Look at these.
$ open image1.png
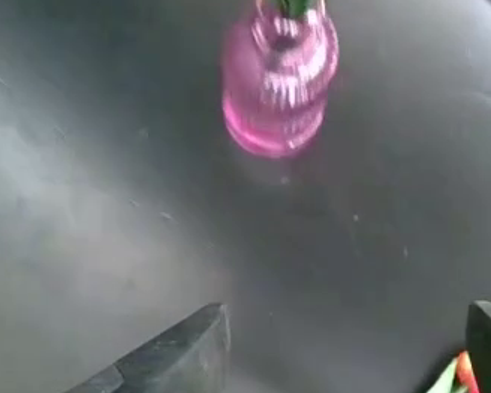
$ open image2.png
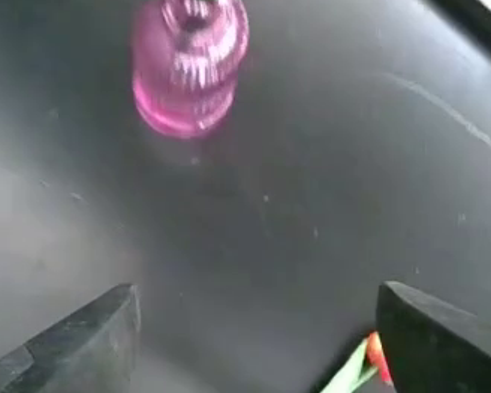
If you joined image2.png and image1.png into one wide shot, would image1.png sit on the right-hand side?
no
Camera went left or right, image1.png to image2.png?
right
